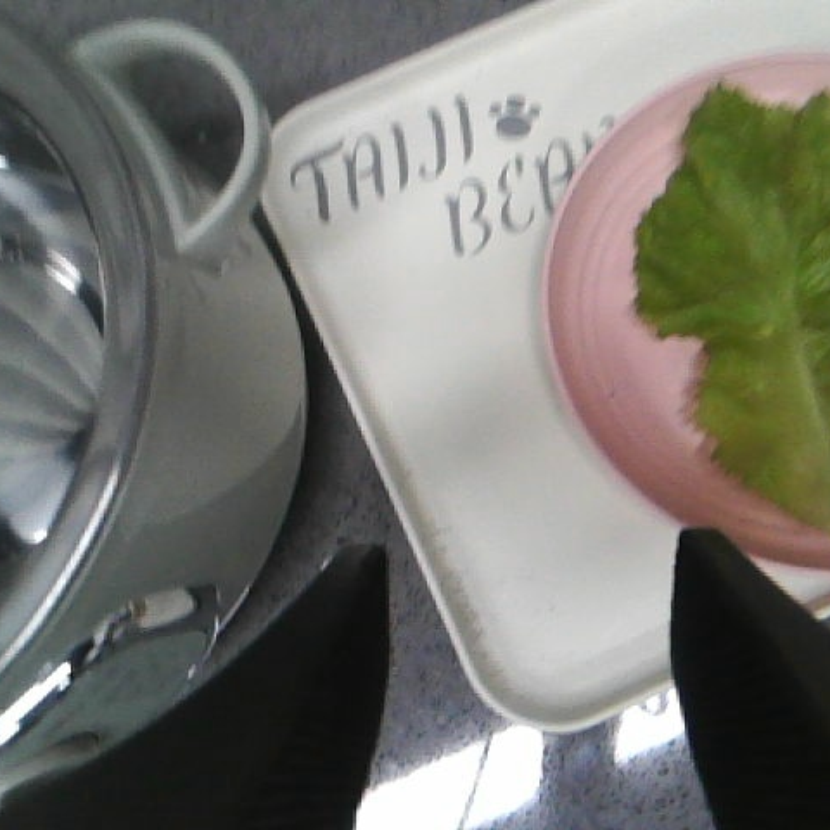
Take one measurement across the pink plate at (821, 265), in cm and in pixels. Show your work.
Physical size ~ 20.4 cm
Endpoints: (821, 56), (821, 568)
Size in the image = 568 - 56 = 512 px
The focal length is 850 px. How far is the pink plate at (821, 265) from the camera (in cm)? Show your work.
Distance from the camera = focal length * physical size / size in the image = 850 * 20.4 / 512 = 33.9 cm
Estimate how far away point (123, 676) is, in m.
0.231
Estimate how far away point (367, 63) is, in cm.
36.7
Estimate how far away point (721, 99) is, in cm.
32.6
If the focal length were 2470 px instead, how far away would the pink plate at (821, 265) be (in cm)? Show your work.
Distance from the camera = focal length * physical size / size in the image = 2470 * 20.4 / 512 = 98.4 cm
